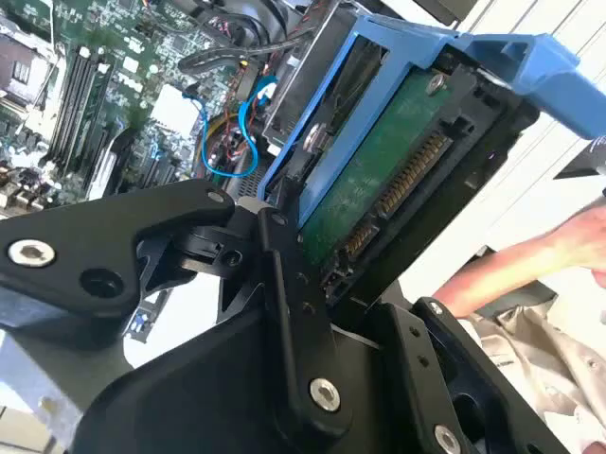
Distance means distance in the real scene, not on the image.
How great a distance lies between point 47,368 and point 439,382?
7.7 centimetres

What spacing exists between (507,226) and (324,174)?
19.26 inches

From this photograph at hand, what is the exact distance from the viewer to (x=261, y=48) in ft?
0.915

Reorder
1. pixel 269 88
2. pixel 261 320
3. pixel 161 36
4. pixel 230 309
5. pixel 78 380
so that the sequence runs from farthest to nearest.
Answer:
pixel 161 36
pixel 269 88
pixel 230 309
pixel 261 320
pixel 78 380

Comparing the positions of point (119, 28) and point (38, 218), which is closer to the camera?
point (38, 218)

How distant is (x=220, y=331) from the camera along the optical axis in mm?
75

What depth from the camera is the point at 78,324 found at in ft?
0.201

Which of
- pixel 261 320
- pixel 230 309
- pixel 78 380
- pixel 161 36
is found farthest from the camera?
pixel 161 36

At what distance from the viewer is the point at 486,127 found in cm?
8.4

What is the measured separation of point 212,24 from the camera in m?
0.369

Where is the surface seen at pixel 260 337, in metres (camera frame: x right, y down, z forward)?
(-0.009, 0.023, 0.078)

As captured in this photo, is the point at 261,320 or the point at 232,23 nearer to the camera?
the point at 261,320

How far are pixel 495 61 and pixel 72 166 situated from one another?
469mm

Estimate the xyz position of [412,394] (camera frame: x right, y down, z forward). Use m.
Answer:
(0.023, 0.035, 0.077)

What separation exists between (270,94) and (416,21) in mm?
157

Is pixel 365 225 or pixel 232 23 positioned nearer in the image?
pixel 365 225

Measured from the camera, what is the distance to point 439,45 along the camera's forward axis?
97mm

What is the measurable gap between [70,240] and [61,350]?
2.0 cm

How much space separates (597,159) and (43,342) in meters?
0.607

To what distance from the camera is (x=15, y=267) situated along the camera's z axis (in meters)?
0.060

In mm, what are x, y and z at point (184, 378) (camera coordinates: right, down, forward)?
(-20, 26, 63)

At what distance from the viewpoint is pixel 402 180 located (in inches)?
3.76

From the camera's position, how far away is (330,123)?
154 mm
